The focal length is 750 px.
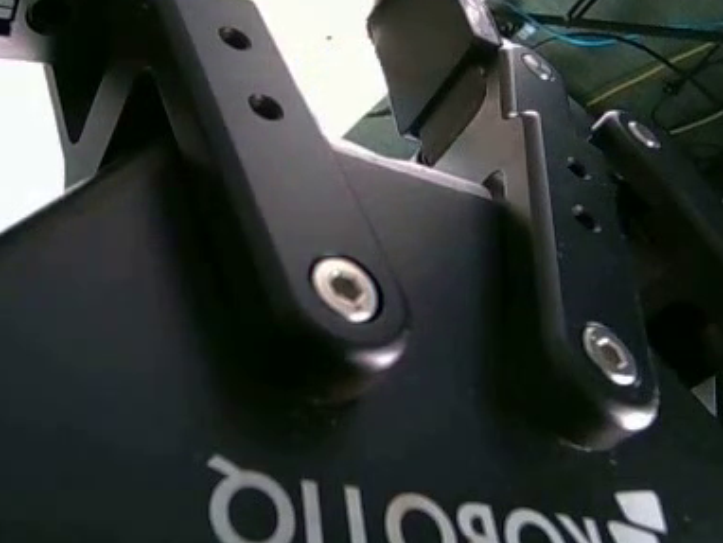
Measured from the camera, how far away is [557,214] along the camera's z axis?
98 mm

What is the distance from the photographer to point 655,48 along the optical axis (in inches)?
54.29

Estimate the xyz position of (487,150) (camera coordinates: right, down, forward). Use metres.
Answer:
(0.019, -0.019, 0.118)

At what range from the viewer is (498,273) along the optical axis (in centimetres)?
9.6

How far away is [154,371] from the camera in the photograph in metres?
0.066

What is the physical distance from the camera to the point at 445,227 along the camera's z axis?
0.096 metres

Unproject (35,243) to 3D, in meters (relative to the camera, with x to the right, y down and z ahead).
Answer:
(-0.031, -0.003, 0.068)

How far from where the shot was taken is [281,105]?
85 millimetres

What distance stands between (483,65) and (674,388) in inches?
2.54

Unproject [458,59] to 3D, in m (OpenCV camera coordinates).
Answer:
(0.017, -0.038, 0.135)

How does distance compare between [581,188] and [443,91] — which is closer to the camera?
[581,188]

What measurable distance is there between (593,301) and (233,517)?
4.9 centimetres

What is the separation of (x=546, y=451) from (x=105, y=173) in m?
0.055

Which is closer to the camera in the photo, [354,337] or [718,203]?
[354,337]

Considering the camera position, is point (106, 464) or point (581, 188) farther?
point (581, 188)

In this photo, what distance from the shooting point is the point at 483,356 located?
0.280 feet

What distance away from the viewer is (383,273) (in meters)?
0.075

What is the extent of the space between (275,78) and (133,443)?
1.82 inches

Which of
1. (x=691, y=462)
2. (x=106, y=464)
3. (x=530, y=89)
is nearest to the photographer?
(x=106, y=464)

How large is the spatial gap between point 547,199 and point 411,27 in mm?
64

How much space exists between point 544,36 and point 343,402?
133.7 centimetres

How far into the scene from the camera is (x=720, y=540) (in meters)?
0.086

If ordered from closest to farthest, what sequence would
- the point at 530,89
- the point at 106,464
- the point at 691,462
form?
the point at 106,464, the point at 691,462, the point at 530,89
